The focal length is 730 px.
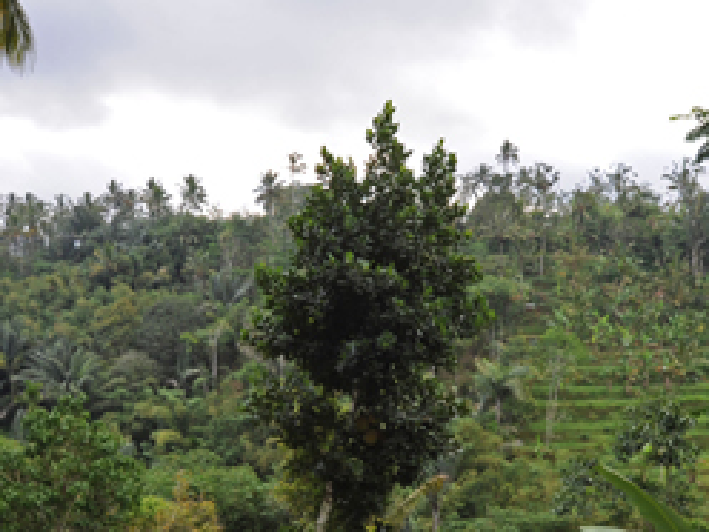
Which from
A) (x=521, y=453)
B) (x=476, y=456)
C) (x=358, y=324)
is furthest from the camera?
(x=521, y=453)

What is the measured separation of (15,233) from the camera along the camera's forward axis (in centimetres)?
5645

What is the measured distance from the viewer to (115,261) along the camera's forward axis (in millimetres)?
48044

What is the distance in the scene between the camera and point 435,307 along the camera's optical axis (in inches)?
215

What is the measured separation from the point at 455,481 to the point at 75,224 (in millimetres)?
46009

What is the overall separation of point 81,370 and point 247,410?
2590 centimetres

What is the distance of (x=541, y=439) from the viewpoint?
30238mm

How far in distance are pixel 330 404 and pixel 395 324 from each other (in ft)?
2.69

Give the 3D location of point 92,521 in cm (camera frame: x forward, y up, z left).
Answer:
(856, -313, 316)

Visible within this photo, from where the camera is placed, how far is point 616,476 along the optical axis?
9.73 feet

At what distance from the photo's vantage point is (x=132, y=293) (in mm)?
41845

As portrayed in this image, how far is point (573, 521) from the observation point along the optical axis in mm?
18981

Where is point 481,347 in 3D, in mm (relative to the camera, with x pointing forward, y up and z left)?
(35878, -4238, -6409)

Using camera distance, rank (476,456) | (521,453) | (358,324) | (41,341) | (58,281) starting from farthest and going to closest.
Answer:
(58,281), (41,341), (521,453), (476,456), (358,324)

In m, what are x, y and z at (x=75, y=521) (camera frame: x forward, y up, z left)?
(8.57, -3.13, 3.37)

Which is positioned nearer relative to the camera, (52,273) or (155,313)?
(155,313)

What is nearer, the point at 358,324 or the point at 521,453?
the point at 358,324

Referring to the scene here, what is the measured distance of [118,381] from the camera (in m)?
30.5

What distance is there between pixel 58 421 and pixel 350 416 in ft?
15.6

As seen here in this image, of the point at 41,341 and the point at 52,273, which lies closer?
the point at 41,341

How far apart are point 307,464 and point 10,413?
28.5 metres

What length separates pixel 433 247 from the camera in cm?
566

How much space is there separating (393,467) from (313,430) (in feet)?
2.27
